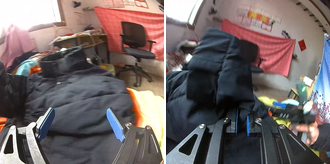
the jacket near (218, 65) to the surface at (284, 92) straight line: 236.7 centimetres.
the surface at (233, 119) depth estimate: 7.9 centimetres.
closest to lens, the jacket near (218, 65) or the surface at (251, 37): The jacket near (218, 65).
the surface at (231, 115) observed depth: 8.6 centimetres.
foreground pick, the surface at (280, 137) vs the surface at (284, 92): The surface at (280, 137).
the surface at (254, 129) distance from viewpoint: 7.0 centimetres.
the surface at (296, 78) observed depth: 216.2 centimetres.
